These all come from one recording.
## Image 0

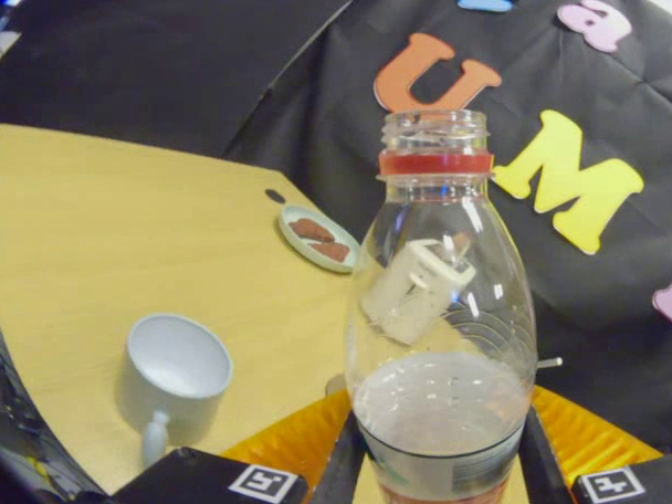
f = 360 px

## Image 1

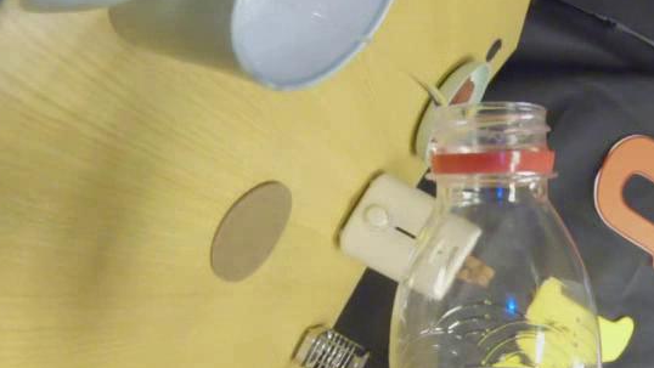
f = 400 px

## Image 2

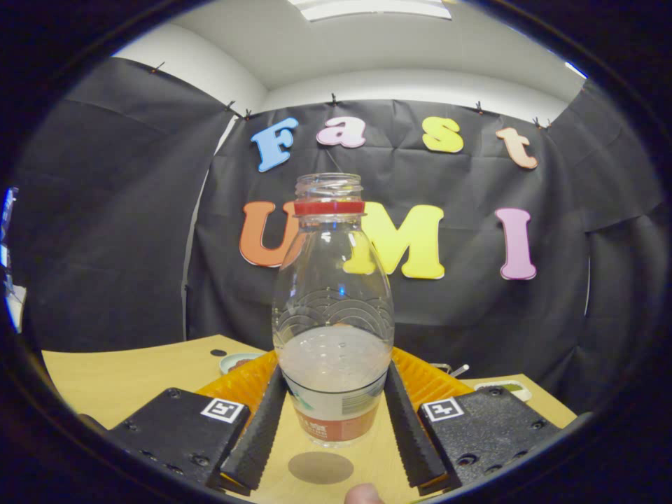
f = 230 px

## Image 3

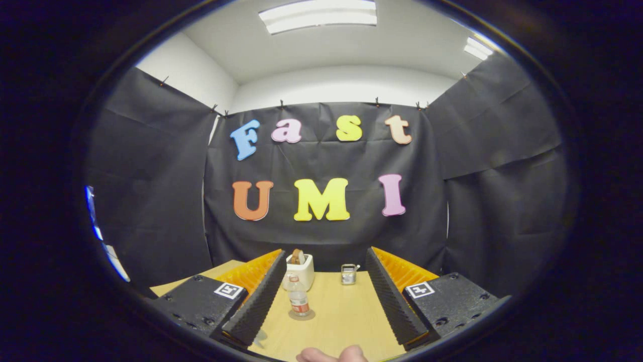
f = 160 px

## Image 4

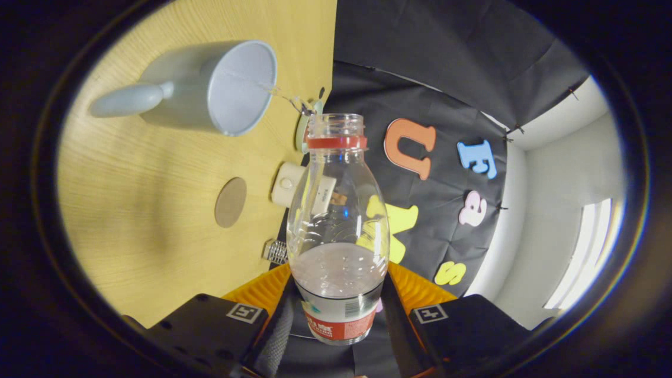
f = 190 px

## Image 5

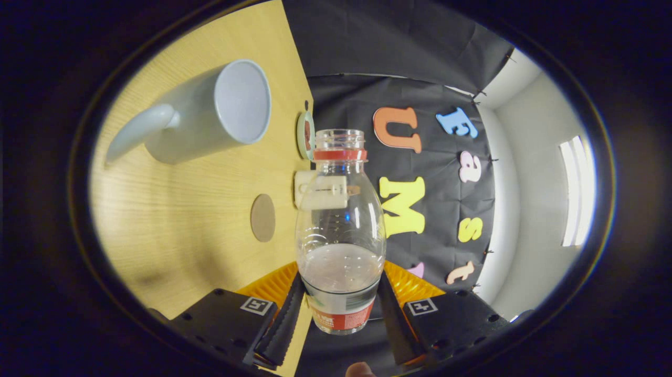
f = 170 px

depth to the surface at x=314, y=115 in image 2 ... 106.0 cm
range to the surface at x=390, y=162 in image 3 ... 104.0 cm
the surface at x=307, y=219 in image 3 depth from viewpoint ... 99.0 cm
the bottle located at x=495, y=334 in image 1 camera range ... 8.2 cm
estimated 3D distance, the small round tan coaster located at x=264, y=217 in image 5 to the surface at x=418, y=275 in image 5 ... 99.4 cm
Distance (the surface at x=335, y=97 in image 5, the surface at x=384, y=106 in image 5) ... 30.1 cm
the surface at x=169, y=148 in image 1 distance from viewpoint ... 25.2 cm
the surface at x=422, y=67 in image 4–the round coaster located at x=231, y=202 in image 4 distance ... 115.7 cm
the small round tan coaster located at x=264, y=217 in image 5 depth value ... 33.7 cm
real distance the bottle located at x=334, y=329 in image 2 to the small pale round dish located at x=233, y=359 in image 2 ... 62.0 cm
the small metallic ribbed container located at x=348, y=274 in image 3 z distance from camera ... 67.6 cm
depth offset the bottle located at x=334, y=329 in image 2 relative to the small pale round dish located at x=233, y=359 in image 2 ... -45.1 cm
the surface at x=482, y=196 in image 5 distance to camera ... 95.3 cm
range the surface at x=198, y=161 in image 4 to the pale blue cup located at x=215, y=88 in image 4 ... 20.3 cm
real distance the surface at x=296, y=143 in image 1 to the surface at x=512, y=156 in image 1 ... 30.4 cm
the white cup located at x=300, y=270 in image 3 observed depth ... 58.0 cm
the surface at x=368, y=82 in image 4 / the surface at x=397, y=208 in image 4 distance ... 79.5 cm
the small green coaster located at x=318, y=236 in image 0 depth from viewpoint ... 70.0 cm
